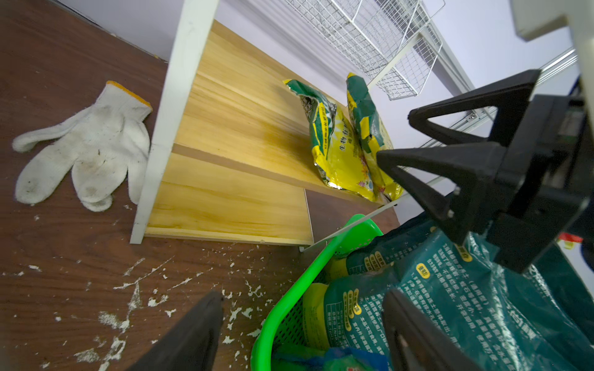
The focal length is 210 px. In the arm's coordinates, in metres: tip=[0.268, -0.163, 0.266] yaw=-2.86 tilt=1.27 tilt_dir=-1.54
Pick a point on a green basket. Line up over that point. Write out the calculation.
Green basket: at (357, 236)
Where the gripper would land: (167, 346)
Gap right in the image ≈ 0.308 m
Gap up in the image ≈ 0.200 m
Image right, in the arm's axes = (cos(yaw), sin(yaw)) = (cos(-2.86), sin(-2.86)) = (-0.961, -0.278)
Image up, in the arm's axes = (-sin(yaw), cos(yaw)) = (0.278, -0.961)
Move = gap right * image right + gap up * image up = 0.308 * (-0.961, -0.278) + 0.200 * (0.278, -0.961) = (-0.240, -0.278) m
Goal = tip + move = (0.268, -0.163) + (-0.240, -0.278) = (0.028, -0.441) m
Distance to move = sqrt((-0.240)^2 + (-0.278)^2) = 0.367 m
Lined up before the move (within 0.02 m)? 0.367 >= 0.02, so no
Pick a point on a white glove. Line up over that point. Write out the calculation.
White glove: at (102, 146)
Where the gripper would land: (167, 346)
Gap right in the image ≈ -0.164 m
Gap up in the image ≈ 0.199 m
Image right, in the arm's axes = (cos(yaw), sin(yaw)) = (cos(-2.86), sin(-2.86)) = (-0.961, -0.278)
Image up, in the arm's axes = (-sin(yaw), cos(yaw)) = (0.278, -0.961)
Move = gap right * image right + gap up * image up = -0.164 * (-0.961, -0.278) + 0.199 * (0.278, -0.961) = (0.213, -0.146) m
Goal = tip + move = (0.268, -0.163) + (0.213, -0.146) = (0.481, -0.309) m
Distance to move = sqrt(0.213^2 + (-0.146)^2) = 0.258 m
Lined up before the move (within 0.02 m)? 0.258 >= 0.02, so no
